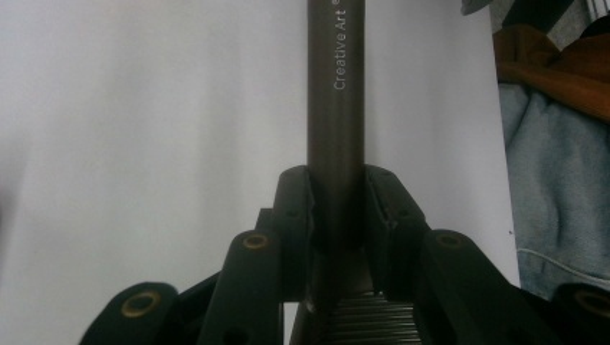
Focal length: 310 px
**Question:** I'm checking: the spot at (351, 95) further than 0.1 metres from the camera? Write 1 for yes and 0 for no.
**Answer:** 0

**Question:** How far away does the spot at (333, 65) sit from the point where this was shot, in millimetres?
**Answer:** I'd estimate 80 millimetres.

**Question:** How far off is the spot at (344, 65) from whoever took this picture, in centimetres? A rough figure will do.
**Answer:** Roughly 8 centimetres.

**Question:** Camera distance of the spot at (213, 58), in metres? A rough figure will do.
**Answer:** About 0.21 metres from the camera.

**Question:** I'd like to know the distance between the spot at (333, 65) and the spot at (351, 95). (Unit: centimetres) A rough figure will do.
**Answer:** It comes to 1 centimetre.

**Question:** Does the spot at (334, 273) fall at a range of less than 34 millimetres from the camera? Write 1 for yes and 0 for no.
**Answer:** 0

